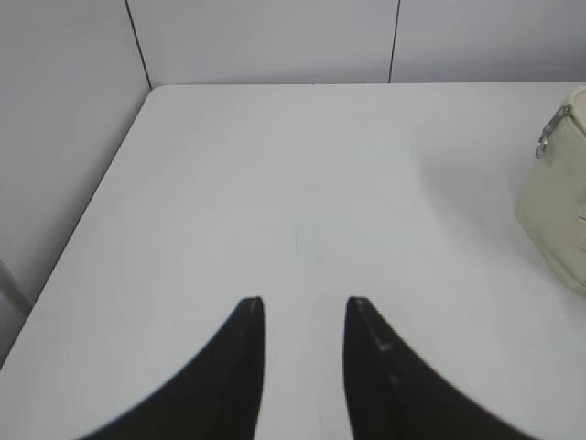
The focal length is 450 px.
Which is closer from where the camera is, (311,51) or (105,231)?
(105,231)

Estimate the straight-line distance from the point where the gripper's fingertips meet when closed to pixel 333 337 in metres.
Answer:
0.295

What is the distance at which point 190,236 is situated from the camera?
496 millimetres

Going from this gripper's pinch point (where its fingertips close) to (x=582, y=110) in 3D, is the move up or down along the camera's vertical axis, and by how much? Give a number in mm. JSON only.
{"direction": "up", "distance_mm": 116}

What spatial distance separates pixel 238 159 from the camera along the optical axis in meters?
0.591

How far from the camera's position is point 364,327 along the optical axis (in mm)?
98

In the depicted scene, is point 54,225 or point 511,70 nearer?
point 54,225

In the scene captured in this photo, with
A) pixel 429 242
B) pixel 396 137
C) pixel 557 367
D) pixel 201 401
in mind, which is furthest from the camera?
pixel 396 137

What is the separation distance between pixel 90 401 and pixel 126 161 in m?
0.319

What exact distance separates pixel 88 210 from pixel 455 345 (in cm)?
42.2

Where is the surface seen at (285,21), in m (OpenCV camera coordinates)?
(-0.012, -0.273, 0.673)

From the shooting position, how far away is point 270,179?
1.837 feet

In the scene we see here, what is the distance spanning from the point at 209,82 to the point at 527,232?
52.3cm

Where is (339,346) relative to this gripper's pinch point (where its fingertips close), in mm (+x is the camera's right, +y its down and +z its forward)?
(38, 88, 274)

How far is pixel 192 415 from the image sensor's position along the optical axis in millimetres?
68

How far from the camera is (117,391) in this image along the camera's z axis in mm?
375

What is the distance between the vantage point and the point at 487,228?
0.486 meters

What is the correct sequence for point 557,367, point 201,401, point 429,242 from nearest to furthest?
point 201,401
point 557,367
point 429,242

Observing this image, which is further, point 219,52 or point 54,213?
point 219,52

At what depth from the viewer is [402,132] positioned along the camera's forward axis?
61.9 cm

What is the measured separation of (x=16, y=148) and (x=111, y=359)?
0.745ft

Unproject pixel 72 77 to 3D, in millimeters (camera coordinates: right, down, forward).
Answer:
(-261, -151, 539)

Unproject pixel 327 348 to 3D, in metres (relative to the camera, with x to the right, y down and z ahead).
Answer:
(0.030, 0.125, 0.393)

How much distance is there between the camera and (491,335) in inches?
15.62

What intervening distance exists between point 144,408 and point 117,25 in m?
0.681

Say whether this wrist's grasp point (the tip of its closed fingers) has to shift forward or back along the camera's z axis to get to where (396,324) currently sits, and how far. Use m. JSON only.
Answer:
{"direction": "forward", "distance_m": 0.287}
